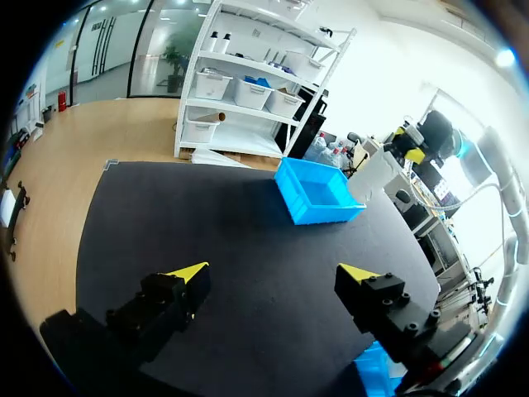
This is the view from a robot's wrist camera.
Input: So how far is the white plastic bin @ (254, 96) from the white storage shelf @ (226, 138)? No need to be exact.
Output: About 55 centimeters apart.
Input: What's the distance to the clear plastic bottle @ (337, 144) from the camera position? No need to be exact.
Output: The depth is 213 centimeters.
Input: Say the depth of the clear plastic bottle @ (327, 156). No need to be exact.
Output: Depth: 183 centimeters.
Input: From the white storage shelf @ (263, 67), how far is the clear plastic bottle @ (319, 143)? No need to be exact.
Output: About 115 centimeters, straight-line.
